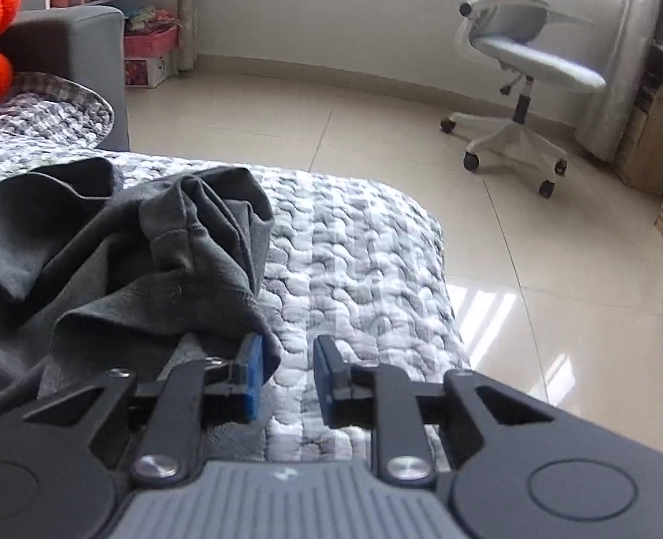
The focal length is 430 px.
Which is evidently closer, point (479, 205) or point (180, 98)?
point (479, 205)

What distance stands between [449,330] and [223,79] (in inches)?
77.64

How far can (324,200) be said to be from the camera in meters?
0.40

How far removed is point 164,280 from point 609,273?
4.391 ft

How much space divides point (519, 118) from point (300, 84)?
1.06 m

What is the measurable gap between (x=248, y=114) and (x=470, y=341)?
1230 mm

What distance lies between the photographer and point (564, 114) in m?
1.91

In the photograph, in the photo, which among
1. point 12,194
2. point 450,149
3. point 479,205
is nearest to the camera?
point 12,194

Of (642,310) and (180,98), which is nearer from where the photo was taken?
(642,310)

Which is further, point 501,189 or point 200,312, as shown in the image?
point 501,189

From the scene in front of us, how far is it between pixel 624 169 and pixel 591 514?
7.329 ft

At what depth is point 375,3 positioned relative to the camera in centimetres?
174.4

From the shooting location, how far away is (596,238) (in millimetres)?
1271

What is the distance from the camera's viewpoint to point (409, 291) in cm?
32.0

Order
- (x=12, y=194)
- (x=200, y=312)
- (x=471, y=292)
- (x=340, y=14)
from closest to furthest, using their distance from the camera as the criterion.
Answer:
(x=200, y=312), (x=12, y=194), (x=471, y=292), (x=340, y=14)

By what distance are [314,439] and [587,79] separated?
4.958ft

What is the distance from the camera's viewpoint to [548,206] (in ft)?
4.51

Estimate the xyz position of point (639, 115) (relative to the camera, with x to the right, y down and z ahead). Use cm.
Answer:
(149.7, -67.9, 156.0)

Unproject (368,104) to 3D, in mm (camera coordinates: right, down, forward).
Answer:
(182, -744, 1860)

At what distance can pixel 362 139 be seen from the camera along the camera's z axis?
1544 millimetres

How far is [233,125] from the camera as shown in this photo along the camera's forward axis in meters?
1.51

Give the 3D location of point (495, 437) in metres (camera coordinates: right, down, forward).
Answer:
(0.028, 0.028, 0.064)

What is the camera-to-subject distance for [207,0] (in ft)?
5.83
